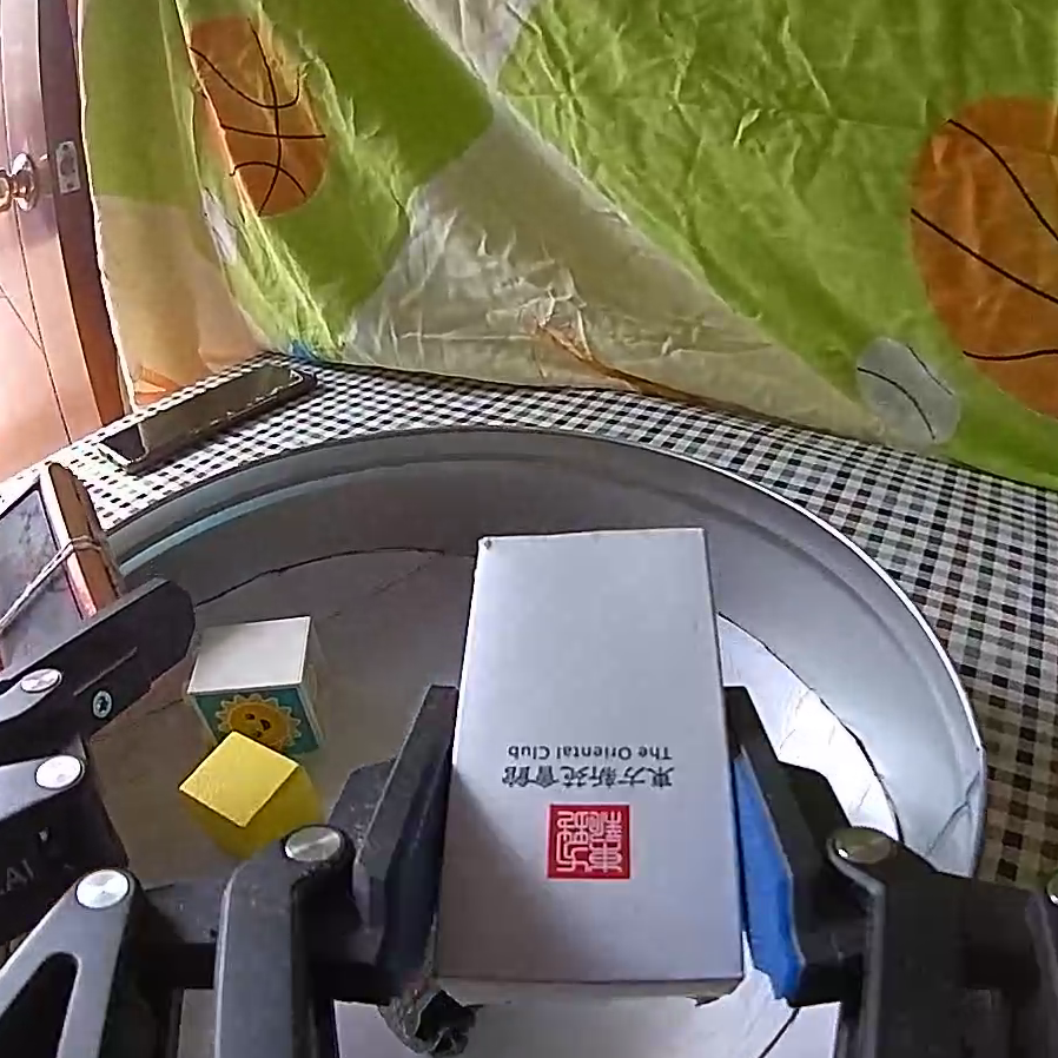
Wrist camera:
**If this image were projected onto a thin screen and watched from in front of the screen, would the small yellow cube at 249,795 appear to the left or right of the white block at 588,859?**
Left.

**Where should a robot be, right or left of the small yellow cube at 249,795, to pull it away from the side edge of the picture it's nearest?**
Right.

